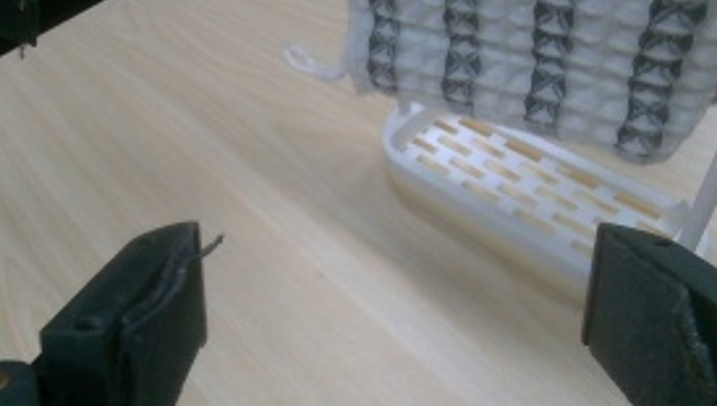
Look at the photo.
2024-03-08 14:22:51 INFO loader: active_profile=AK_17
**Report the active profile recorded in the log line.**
The active profile is AK_17.

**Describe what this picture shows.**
Two dark gripper fingers reach over a pale wood-grain surface, with a slotted white tray and a puffy, textured piece of striped material above it.

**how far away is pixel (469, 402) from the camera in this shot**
Around 234 mm.

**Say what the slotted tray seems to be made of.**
Plastic

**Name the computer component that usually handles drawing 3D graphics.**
The graphics card (GPU)

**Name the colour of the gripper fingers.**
Very dark, almost black

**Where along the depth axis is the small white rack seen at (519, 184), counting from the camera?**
Around 291 mm.

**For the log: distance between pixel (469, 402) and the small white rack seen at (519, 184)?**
Around 113 mm.

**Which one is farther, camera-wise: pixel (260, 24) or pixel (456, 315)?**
Pixel (260, 24).

